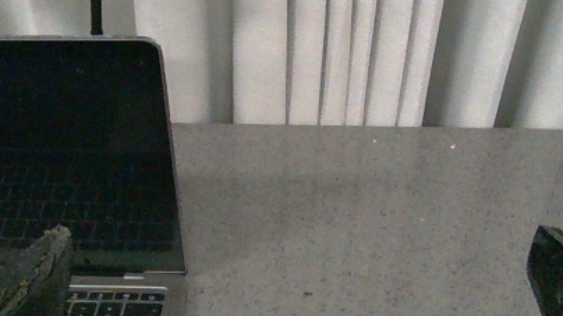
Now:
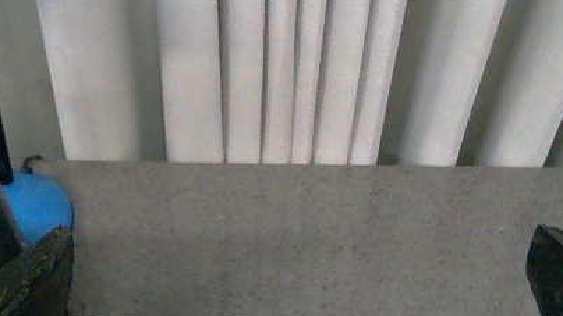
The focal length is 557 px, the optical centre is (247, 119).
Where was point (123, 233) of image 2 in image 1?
[204, 175]
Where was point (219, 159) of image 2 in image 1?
[282, 121]
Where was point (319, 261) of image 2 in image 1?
[377, 195]
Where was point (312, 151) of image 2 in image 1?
[364, 113]
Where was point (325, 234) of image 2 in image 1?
[380, 176]
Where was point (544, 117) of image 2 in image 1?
out of view
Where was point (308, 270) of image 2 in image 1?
[368, 202]
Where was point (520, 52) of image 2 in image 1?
[549, 21]
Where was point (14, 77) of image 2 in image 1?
hidden
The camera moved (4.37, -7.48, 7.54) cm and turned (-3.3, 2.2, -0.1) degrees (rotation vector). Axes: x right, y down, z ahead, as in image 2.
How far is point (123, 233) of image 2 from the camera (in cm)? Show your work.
Match in image 1: (204, 175)
Lens distortion: small
With the camera's turn undone = (204, 175) rotated by (3.3, -2.2, 0.1) degrees = (183, 143)
Disparity in y = 143 - 233 = -90 px
Pixels from centre = 143 - 119 = 24 px
Depth = (focal length · move down - pixels from centre · move ahead) / disparity = (557 · (-7.48) - 24 · 7.54) / (-90) = (-4166.36 - 180.96) / (-90) = -4347.32 / (-90) = 48.3 cm
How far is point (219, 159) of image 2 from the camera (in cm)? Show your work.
Match in image 1: (282, 121)
Lens distortion: small
With the camera's turn undone = (282, 121) rotated by (3.3, -2.2, 0.1) degrees = (261, 89)
Disparity in y = 89 - 159 = -70 px
Pixels from centre = 89 - 119 = -30 px
Depth = (focal length · move down - pixels from centre · move ahead) / disparity = (557 · (-7.48) - (-30) · 7.54) / (-70) = (-4166.36 - (-226.2)) / (-70) = -3940.16 / (-70) = 56.3 cm
